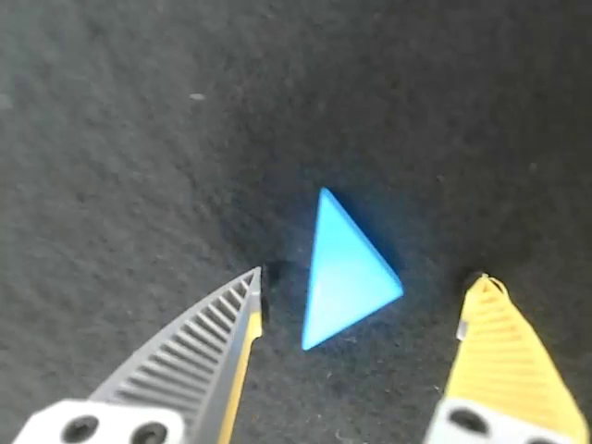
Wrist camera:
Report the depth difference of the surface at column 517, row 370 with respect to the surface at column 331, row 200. -22 millimetres
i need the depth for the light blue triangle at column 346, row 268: 111 millimetres
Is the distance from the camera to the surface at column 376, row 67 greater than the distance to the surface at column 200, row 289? no
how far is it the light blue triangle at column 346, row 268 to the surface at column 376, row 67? 50 millimetres
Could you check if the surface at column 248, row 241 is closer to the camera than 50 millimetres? no
